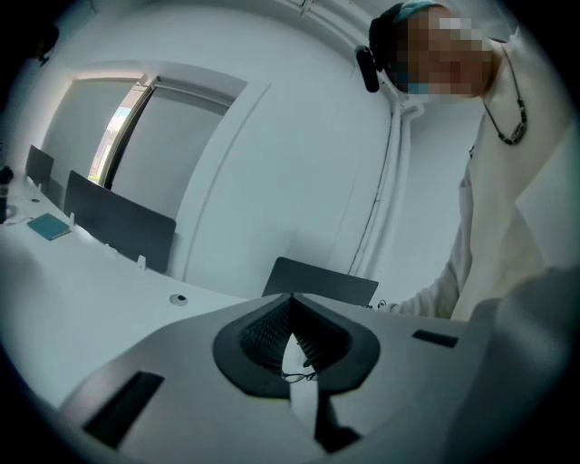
depth of the spot at pixel (383, 133): 0.908 m
depth of the spot at pixel (193, 159): 0.652 m
depth of the spot at pixel (330, 264): 0.822 m
depth of the spot at pixel (391, 130): 0.934 m
depth of the spot at pixel (304, 191): 0.702 m
depth of the spot at pixel (398, 207): 0.896 m
the spot at pixel (330, 264) to the spot at pixel (304, 191) dist: 0.469 m
Distance (the spot at pixel (227, 261), the spot at pixel (383, 133)): 1.513 m
